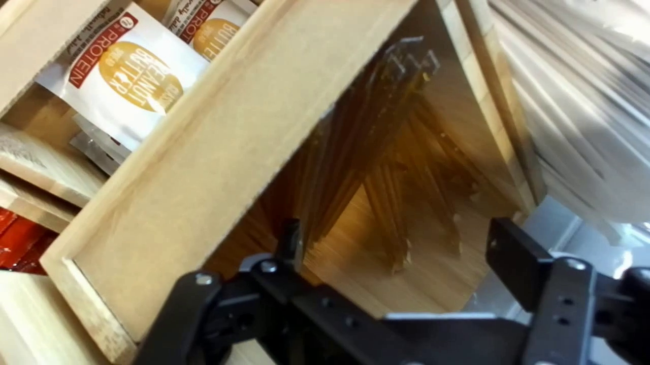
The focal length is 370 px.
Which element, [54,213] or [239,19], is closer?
[54,213]

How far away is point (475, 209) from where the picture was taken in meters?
0.237

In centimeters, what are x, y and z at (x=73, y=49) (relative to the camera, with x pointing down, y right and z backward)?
(-7.2, -13.6, -20.0)

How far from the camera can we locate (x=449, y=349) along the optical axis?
8.5 centimetres

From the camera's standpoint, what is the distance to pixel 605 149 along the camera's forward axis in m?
0.171

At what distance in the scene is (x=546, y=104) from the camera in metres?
0.169

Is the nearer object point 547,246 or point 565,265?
point 565,265

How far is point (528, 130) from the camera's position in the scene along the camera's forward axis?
190 millimetres

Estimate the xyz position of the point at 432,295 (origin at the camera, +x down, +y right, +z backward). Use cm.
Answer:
(6.9, 6.5, -23.2)

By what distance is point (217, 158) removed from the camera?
4.97 inches

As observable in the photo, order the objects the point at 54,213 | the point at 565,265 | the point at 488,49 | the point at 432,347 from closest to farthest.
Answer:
the point at 432,347
the point at 565,265
the point at 488,49
the point at 54,213

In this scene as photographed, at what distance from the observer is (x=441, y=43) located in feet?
0.479

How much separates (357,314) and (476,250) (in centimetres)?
16.9

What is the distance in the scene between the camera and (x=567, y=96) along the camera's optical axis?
0.162 meters

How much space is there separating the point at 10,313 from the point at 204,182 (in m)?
0.065

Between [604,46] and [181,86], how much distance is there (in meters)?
0.211

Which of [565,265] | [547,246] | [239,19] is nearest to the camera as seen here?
[565,265]

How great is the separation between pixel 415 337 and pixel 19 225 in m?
0.201

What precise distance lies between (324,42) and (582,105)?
0.118 meters

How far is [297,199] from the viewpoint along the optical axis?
0.521 ft

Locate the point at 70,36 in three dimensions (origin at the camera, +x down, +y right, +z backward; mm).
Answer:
(-68, -117, -170)

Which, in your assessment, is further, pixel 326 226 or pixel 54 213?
pixel 326 226

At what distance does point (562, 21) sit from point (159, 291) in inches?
7.31
